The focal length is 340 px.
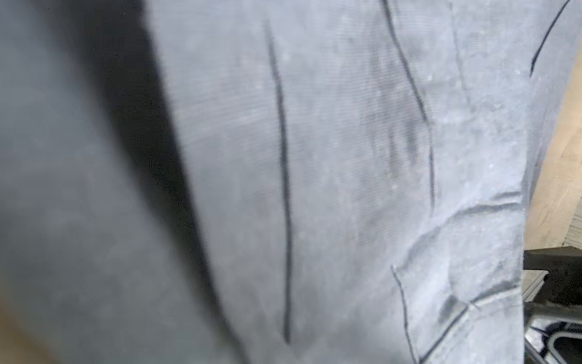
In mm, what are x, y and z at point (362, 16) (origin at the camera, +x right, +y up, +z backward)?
(13, 26, -60)

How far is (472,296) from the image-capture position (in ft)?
0.32

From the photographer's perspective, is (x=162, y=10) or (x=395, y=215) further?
(x=395, y=215)

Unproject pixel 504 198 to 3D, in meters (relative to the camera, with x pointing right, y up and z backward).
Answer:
(0.070, -0.005, -0.103)

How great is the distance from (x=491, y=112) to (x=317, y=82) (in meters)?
0.06

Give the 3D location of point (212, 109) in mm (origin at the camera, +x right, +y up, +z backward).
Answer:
(-11, 9, -51)

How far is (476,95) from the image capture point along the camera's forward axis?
0.09 metres

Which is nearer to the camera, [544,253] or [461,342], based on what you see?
[461,342]

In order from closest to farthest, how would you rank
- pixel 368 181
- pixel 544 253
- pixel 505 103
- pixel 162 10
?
pixel 162 10 < pixel 368 181 < pixel 505 103 < pixel 544 253

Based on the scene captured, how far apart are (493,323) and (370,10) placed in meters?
0.10

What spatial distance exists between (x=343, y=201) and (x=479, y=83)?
2.00 inches

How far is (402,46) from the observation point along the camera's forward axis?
67 millimetres

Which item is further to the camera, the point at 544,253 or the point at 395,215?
the point at 544,253

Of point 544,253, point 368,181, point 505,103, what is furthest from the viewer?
point 544,253

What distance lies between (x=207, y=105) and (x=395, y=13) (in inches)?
1.52

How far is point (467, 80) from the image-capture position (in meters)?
0.08

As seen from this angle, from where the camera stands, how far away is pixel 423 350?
8.7 cm

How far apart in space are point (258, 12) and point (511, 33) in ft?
0.27

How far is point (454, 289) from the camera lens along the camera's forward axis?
94 millimetres

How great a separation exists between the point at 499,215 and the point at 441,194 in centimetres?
3.4

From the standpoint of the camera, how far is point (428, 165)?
0.08 metres

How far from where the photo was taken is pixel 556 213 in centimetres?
34.0

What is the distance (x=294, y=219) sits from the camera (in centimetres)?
6.2
